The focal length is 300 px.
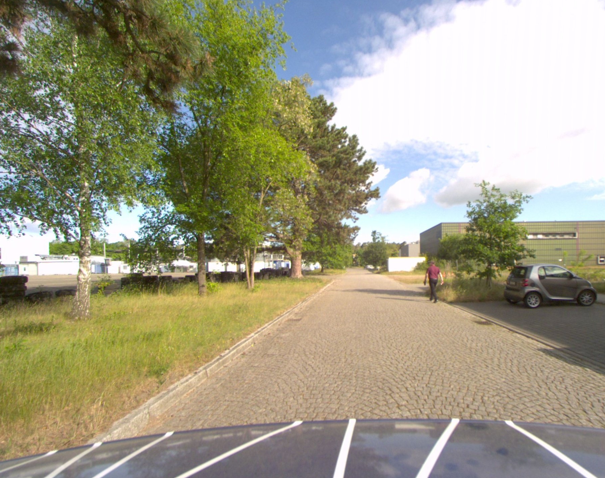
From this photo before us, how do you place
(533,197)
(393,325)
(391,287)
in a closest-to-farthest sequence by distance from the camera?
1. (393,325)
2. (533,197)
3. (391,287)

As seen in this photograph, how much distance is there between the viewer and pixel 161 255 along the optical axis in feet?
48.4

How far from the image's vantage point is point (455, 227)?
6118 centimetres

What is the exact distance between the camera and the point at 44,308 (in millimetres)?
10490

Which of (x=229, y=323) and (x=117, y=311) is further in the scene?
(x=117, y=311)

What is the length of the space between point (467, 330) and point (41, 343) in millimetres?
9188

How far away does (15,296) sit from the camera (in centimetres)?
1119

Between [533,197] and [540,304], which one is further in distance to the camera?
[533,197]

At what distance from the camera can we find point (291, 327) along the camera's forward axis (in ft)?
28.8

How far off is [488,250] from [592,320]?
5.47 metres

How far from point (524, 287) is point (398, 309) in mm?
4468

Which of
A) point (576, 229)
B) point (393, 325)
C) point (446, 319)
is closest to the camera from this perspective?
point (393, 325)

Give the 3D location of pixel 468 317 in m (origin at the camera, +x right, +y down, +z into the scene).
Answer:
(5.55, 2.58, 9.19)

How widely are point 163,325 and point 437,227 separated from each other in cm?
6798

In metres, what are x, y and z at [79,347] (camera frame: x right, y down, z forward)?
(-3.41, 1.73, 5.32)

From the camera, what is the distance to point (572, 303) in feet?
29.4

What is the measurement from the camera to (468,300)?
11.8m

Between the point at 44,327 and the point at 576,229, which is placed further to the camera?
the point at 576,229

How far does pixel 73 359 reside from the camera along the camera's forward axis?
4.40m

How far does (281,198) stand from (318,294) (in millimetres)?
5874

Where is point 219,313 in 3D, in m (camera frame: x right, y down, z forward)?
(-2.34, 2.22, 9.34)

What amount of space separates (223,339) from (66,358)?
2.53 metres

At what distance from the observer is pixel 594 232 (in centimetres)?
5563
